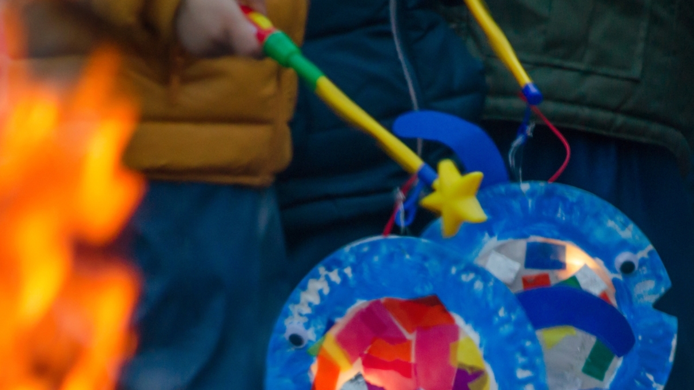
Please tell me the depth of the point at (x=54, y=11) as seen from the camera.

1.19 meters

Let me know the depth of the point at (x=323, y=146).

1.44 meters

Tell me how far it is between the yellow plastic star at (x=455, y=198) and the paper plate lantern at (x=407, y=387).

0.16 meters

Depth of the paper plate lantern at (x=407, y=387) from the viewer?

1.35 meters

